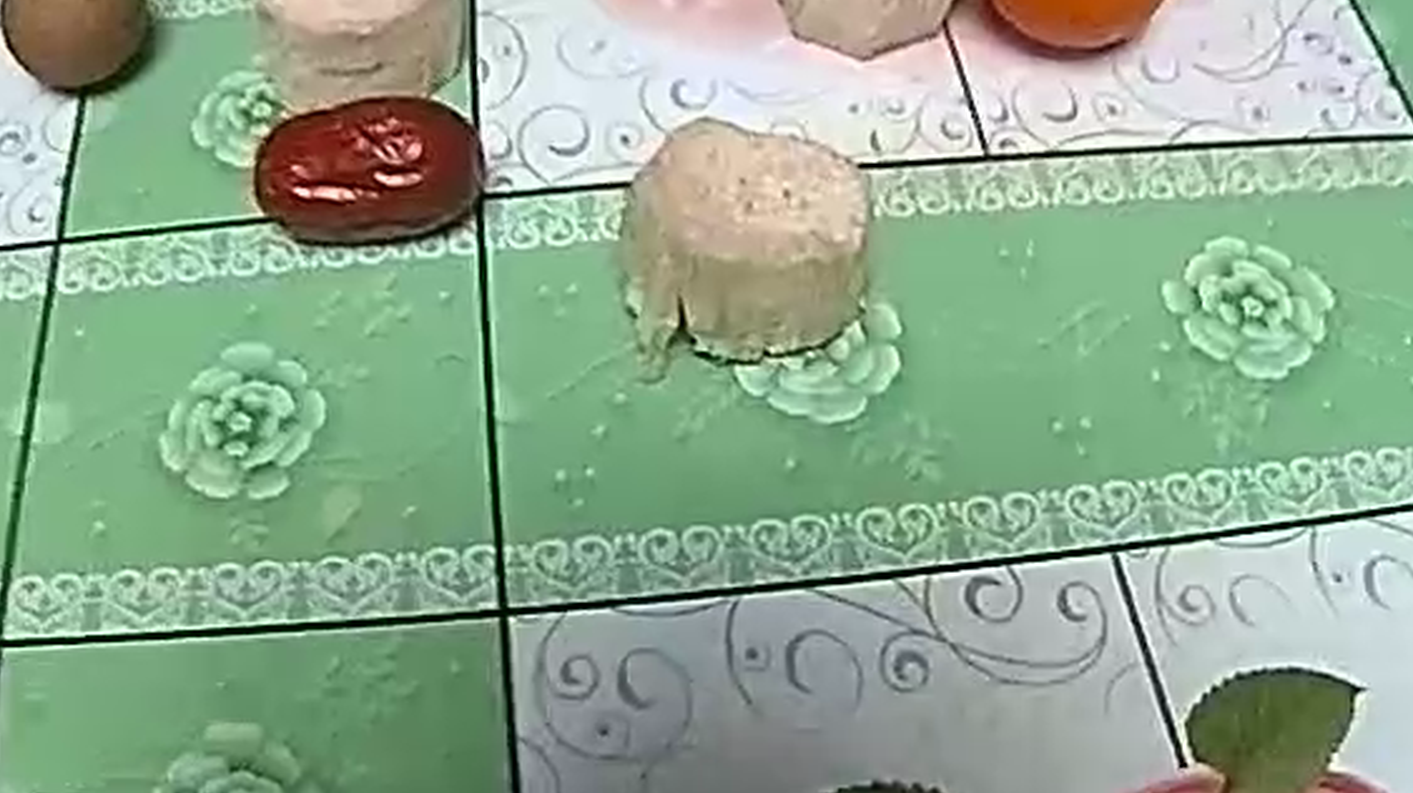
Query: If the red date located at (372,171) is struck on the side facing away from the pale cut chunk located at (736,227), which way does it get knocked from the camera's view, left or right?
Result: right
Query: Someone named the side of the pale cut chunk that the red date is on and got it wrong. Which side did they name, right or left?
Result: right
